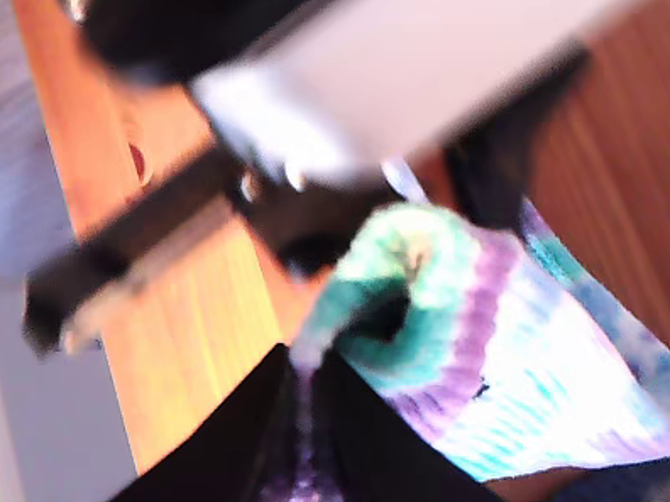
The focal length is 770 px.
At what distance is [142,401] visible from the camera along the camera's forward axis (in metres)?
0.343

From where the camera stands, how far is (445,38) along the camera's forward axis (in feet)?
0.237

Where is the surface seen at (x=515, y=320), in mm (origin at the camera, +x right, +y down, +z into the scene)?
(29, 11, 128)

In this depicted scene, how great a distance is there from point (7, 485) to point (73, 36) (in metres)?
0.218

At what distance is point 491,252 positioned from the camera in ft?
0.398

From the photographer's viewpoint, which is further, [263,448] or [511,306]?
[511,306]

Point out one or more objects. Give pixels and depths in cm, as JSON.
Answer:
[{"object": "cuff", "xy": [467, 323], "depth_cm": 12.2}]

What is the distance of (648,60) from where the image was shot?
27.6cm

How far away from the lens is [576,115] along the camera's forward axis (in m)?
0.284

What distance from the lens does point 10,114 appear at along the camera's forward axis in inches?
49.73

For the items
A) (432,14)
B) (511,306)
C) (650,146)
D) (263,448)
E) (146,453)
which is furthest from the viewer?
(146,453)

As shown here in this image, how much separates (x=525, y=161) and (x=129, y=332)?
0.224 m

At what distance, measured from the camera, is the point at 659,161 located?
275mm

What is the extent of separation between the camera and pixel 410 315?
122mm

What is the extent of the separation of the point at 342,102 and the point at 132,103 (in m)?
0.298

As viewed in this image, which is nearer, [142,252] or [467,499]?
[467,499]

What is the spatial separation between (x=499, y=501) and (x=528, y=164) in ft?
0.358

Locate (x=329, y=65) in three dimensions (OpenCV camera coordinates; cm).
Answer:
(-0.1, -1.7, 7.1)
